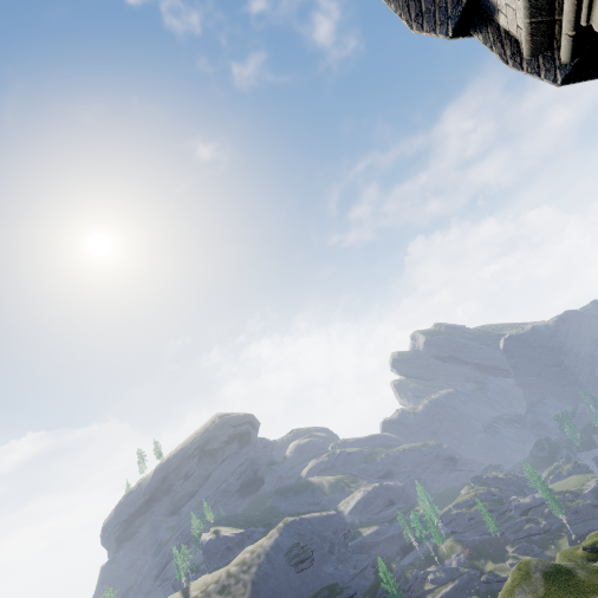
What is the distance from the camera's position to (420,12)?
4.39 m

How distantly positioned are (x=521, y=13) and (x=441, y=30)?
1.22m

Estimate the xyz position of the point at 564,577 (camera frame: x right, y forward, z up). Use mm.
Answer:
(21478, 31189, -22150)

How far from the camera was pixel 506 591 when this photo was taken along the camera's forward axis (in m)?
32.4

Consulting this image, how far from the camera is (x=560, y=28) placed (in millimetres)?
3204

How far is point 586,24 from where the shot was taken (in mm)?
2859

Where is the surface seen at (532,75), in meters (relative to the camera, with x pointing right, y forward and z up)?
(2.42, 3.72, 2.34)

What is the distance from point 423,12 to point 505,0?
1.20 m

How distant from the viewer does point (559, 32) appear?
3.25 metres

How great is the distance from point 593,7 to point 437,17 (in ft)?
6.31

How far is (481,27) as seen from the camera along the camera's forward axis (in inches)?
158

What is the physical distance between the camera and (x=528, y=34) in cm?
337

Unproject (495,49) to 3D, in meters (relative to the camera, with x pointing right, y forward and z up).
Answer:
(2.18, 3.95, 2.77)

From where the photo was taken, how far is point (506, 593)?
32208 millimetres

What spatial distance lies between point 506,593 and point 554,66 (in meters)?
41.7

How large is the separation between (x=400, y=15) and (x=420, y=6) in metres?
0.38

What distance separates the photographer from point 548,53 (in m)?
3.51

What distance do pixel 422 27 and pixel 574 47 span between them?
6.29ft
